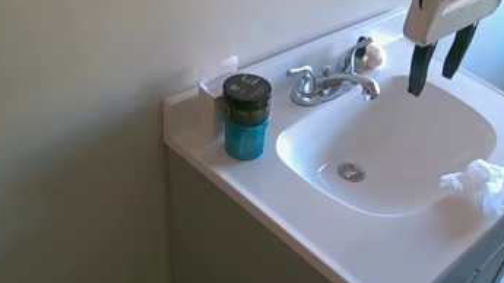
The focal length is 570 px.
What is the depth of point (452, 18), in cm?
74.4
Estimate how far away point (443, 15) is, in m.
0.722
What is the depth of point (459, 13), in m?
0.752
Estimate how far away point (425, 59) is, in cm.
77.5
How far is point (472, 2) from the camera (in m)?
0.762
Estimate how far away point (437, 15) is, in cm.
71.0
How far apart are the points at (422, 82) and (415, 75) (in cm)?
1.5
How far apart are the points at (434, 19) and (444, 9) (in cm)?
2.5
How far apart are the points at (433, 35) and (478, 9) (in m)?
0.106
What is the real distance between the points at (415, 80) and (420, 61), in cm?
3.4
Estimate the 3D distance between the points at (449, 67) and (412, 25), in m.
0.175
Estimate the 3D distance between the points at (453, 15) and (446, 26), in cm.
1.7
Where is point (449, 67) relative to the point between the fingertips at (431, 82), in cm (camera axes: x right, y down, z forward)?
3.0, -2.5, 1.5
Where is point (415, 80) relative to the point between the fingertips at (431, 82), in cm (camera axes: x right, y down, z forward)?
-3.2, 0.6, -4.4
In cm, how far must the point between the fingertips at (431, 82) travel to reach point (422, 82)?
5.7
